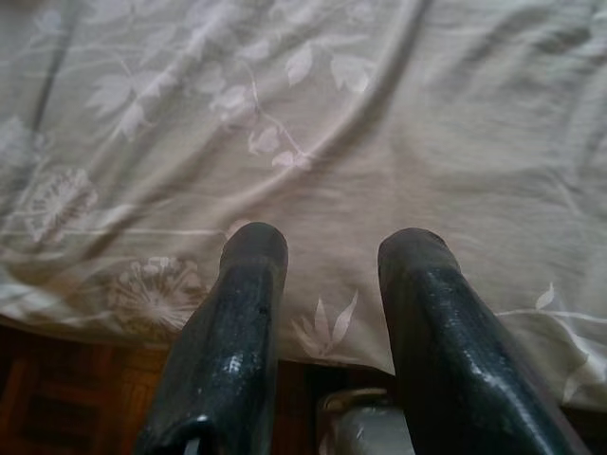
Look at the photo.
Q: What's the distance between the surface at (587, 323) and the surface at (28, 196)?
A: It comes to 41.2 cm.
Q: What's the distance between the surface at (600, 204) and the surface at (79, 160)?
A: It comes to 38.7 cm.
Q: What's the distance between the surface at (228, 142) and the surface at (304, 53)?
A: It comes to 9.4 cm.
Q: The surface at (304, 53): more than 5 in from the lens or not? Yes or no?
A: Yes.
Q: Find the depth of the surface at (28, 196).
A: 28.4 cm, roughly.
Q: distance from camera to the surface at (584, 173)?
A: That's 27.9 cm.
